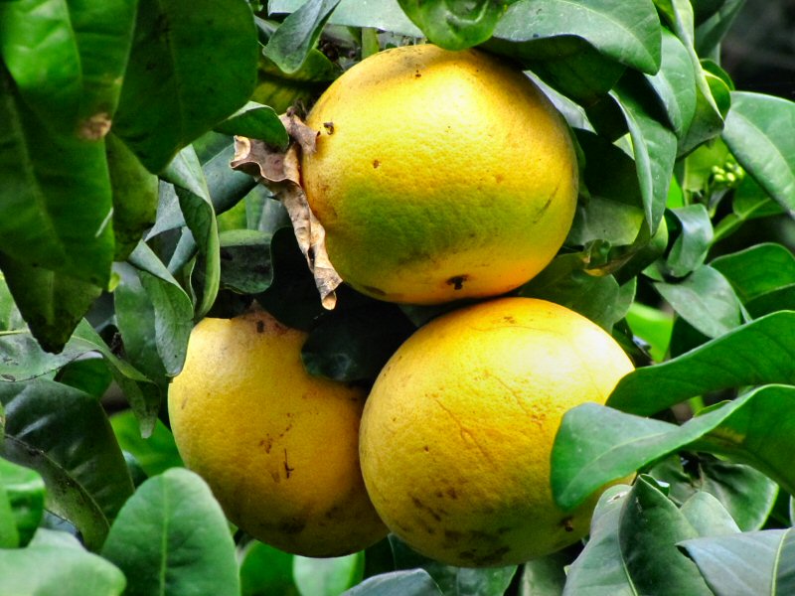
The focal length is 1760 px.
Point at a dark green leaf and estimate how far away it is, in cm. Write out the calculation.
Pixel: (197, 220)
Edges: (185, 148), (209, 309)
Apparent size = √((209 - 185)² + (309 - 148)²) = 163 px
True size ≈ 6.3 cm
Depth = focal length × true size / apparent size = 1760 × 6.3 / 163 = 68.0 cm
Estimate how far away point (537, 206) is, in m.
0.697
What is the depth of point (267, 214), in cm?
82.5
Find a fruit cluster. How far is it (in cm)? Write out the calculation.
Pixel: (455, 379)
Edges: (352, 550), (487, 58)
Apparent size = √((487 - 352)² + (550 - 58)²) = 510 px
True size ≈ 20.3 cm
Depth = focal length × true size / apparent size = 1760 × 20.3 / 510 = 70.1 cm
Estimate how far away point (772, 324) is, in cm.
64.5
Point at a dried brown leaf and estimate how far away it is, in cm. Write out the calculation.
Pixel: (291, 198)
Edges: (281, 116), (335, 303)
Apparent size = √((335 - 281)² + (303 - 116)²) = 195 px
True size ≈ 7.8 cm
Depth = focal length × true size / apparent size = 1760 × 7.8 / 195 = 70.4 cm
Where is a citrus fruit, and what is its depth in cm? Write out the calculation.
Pixel: (438, 176)
Edges: (307, 122), (571, 216)
Apparent size = √((571 - 307)² + (216 - 122)²) = 280 px
True size ≈ 11.0 cm
Depth = focal length × true size / apparent size = 1760 × 11.0 / 280 = 69.1 cm
